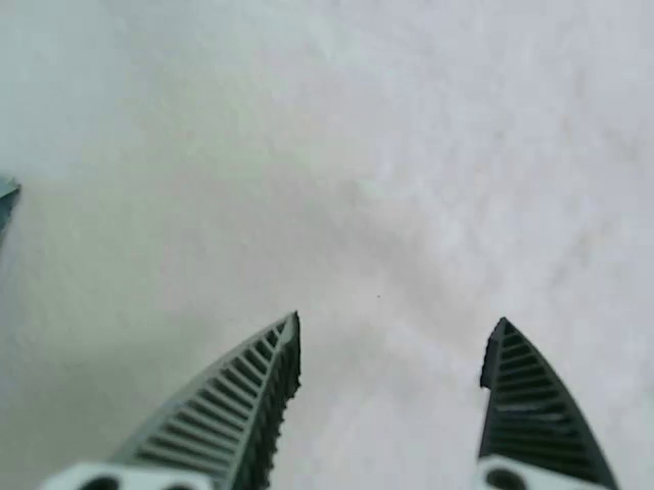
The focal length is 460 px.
[request] the depth at the spot at pixel (237, 332)?
[reply] about 0.161 m
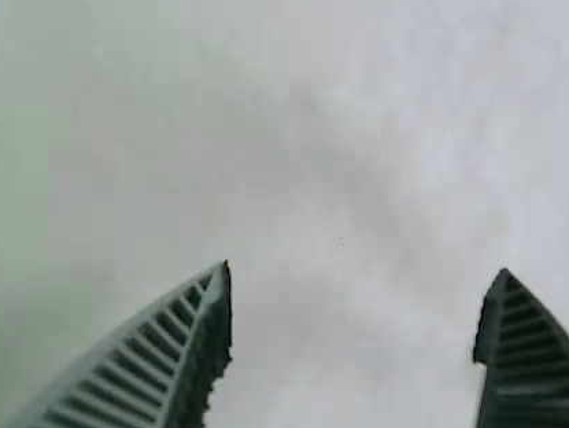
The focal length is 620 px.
[request] the depth at the spot at pixel (96, 98)?
[reply] about 0.162 m
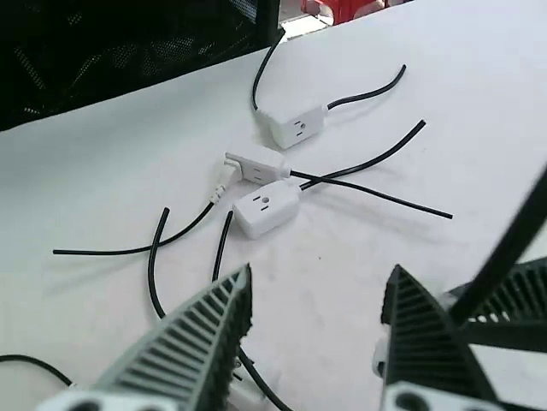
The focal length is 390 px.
[request] the depth at the spot at pixel (287, 164)?
[reply] about 0.334 m
